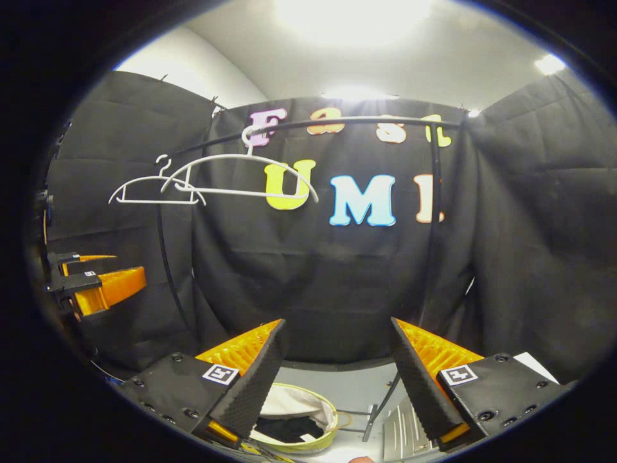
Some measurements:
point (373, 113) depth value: 104 centimeters
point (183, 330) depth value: 92 centimeters
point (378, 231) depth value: 99 centimeters
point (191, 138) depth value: 108 centimeters
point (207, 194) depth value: 117 centimeters
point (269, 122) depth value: 118 centimeters
